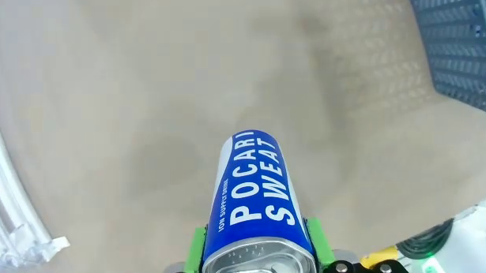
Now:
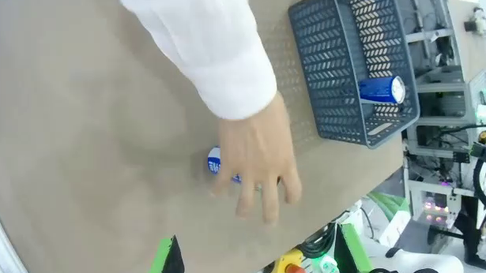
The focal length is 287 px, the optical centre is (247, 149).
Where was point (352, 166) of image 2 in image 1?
[407, 140]
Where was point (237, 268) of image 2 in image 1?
hidden
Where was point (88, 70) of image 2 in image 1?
[63, 25]
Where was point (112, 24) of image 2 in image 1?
out of view
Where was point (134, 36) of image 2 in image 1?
out of view
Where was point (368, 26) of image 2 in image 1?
out of view
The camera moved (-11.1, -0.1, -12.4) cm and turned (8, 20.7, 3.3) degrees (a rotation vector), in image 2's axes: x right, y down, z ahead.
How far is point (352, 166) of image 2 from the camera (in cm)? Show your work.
Same point in image 1: (407, 140)
Lens distortion: too large to triangulate
Estimated depth ≈ 48.1 cm
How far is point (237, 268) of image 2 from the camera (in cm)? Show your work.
Same point in image 1: hidden, so can't triangulate
Estimated depth ≈ 43.5 cm
